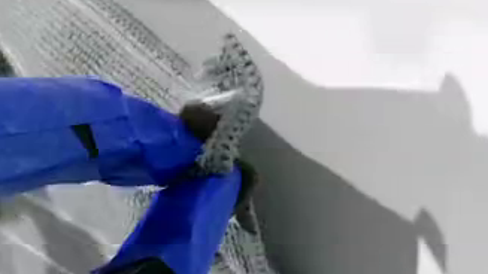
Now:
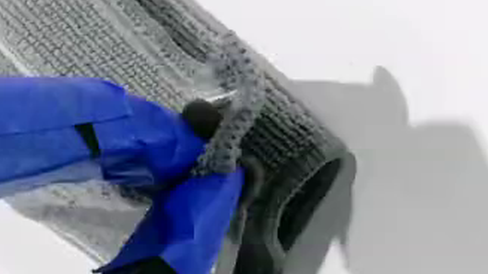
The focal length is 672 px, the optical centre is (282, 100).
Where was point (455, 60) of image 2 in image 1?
out of view
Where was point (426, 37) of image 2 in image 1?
out of view
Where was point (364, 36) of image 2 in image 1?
out of view
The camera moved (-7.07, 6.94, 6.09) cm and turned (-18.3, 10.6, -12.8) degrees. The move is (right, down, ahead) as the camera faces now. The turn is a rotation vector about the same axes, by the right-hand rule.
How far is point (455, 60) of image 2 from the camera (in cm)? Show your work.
In image 1: out of view, so can't triangulate
Estimated depth: about 16.6 cm
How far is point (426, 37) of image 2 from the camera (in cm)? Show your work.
In image 1: out of view, so can't triangulate
Estimated depth: about 16.9 cm
